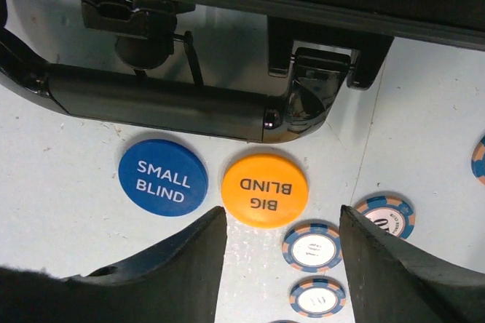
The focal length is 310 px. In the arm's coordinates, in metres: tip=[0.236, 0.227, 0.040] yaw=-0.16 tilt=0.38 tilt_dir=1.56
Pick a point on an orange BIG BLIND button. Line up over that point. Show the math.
Orange BIG BLIND button: at (264, 189)
Going straight down, the gripper lands at: (285, 184)
Gap right in the image ≈ -0.012 m
Gap up in the image ≈ -0.003 m
Image right, in the arm's axes = (cos(yaw), sin(yaw)) = (cos(-0.16), sin(-0.16)) = (0.987, -0.159)
Image up, in the arm's axes = (-sin(yaw), cos(yaw)) = (0.159, 0.987)
Move = gap right × image right + gap up × image up = -0.012 × (0.987, -0.159) + (-0.003) × (0.159, 0.987) = (-0.012, -0.001) m
New position = tip + move = (0.236, 0.227) + (-0.012, -0.001) = (0.224, 0.226) m
Distance to move = √((-0.012)² + (-0.001)²) = 0.012 m
Lined up before moving (within 0.02 m)? 0.012 < 0.02, so yes
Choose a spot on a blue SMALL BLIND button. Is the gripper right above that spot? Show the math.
Blue SMALL BLIND button: at (162, 171)
Going straight down, the gripper lands at: (285, 184)
Gap right in the image ≈ -0.067 m
Gap up in the image ≈ 0.007 m
Image right, in the arm's axes = (cos(yaw), sin(yaw)) = (cos(-0.16), sin(-0.16)) = (0.987, -0.159)
Image up, in the arm's axes = (-sin(yaw), cos(yaw)) = (0.159, 0.987)
Move = gap right × image right + gap up × image up = -0.067 × (0.987, -0.159) + 0.007 × (0.159, 0.987) = (-0.065, 0.018) m
New position = tip + move = (0.236, 0.227) + (-0.065, 0.018) = (0.171, 0.245) m
Distance to move = √((-0.065)² + 0.018²) = 0.067 m
Lined up (within 0.02 m)? 0.067 ≥ 0.02, so no
